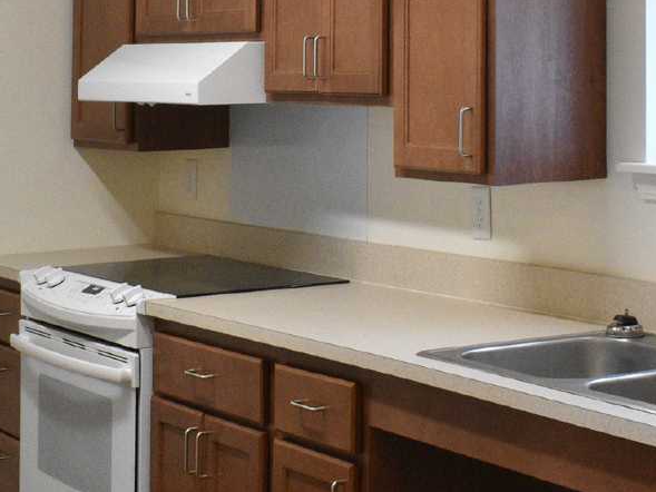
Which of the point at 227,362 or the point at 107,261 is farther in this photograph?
the point at 107,261

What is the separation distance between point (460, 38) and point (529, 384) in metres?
0.90

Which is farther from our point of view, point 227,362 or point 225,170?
point 225,170

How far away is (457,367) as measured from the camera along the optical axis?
305cm

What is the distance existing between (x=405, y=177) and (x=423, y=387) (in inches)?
30.1

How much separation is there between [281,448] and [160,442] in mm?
519

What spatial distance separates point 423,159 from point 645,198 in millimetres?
472

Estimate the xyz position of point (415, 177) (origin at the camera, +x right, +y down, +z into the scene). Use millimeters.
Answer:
(190, -147, 3677)

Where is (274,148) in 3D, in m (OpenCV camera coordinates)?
(-0.15, -0.27, 4.67)

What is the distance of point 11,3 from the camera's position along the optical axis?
16.4ft

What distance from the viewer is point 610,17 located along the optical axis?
3.59m

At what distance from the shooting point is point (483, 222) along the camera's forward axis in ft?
12.8

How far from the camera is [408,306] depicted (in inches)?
153

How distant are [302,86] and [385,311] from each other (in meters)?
0.60

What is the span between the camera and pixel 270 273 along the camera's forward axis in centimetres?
448

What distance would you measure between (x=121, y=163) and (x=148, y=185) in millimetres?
119

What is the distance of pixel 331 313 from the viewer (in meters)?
3.76

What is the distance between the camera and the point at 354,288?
4210 millimetres

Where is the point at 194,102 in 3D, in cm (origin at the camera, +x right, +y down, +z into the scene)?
(-33, -35, 410)

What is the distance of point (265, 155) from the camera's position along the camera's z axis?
471 cm
